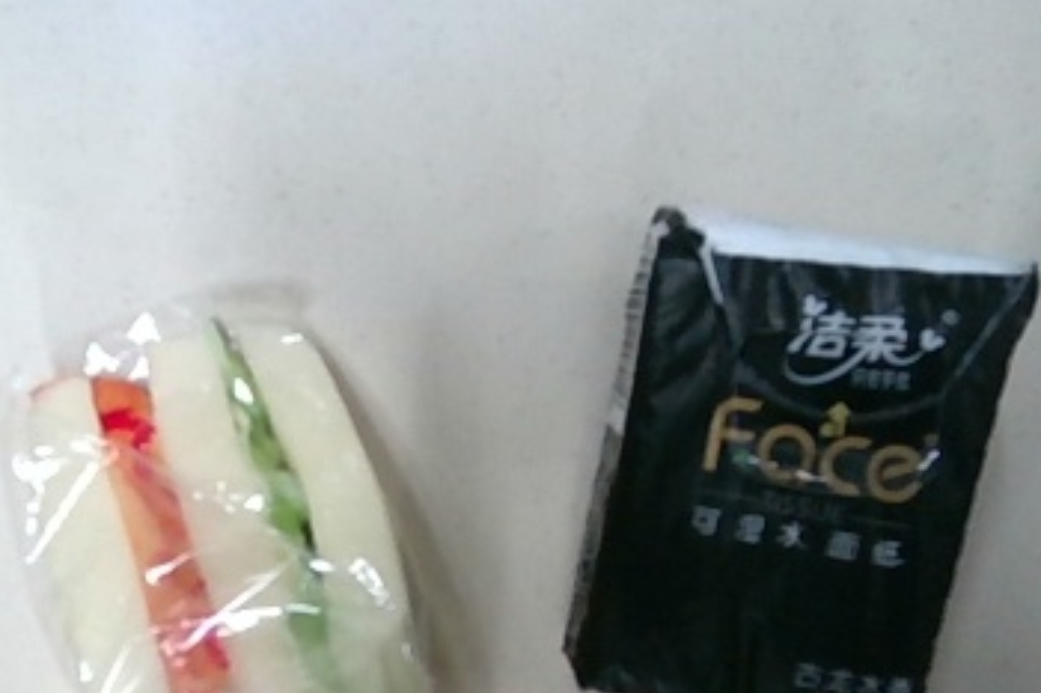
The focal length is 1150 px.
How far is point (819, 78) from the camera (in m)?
0.178
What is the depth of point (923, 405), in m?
0.158
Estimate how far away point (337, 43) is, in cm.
17.9
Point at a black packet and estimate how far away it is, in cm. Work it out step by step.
Location: (810, 379)
Opposite edges: (604, 437), (969, 508)
Size in the image = sqrt((969 - 604)^2 + (508 - 437)^2) = 372 px
Actual size ≈ 5.2 cm
Distance from the camera = focal length * actual size / size in the image = 1150 * 5.2 / 372 = 16.1 cm
